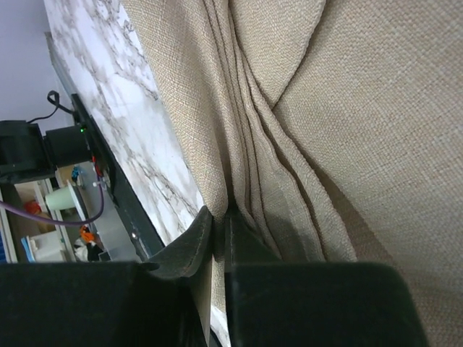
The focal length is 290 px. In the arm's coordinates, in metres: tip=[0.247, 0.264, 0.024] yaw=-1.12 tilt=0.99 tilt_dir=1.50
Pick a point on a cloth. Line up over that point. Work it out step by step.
Cloth: pixel (314, 110)
Going straight down, the gripper lands at: (242, 203)
Error right in the picture ≈ 0.042 m
Error up in the picture ≈ 0.059 m
Picture right, in the arm's axes = (cos(yaw), sin(yaw)) = (cos(-1.12), sin(-1.12)) = (0.436, -0.900)
Picture up, in the arm's axes = (-sin(yaw), cos(yaw)) = (0.900, 0.436)
Move = error right × picture right + error up × picture up = 0.042 × (0.436, -0.900) + 0.059 × (0.900, 0.436) = (0.071, -0.012) m
New position = tip + move = (0.247, 0.264) + (0.071, -0.012) = (0.318, 0.252) m
Length of the move = √(0.071² + (-0.012)²) = 0.072 m
Already lined up (within 0.02 m)? 0.072 ≥ 0.02, so no
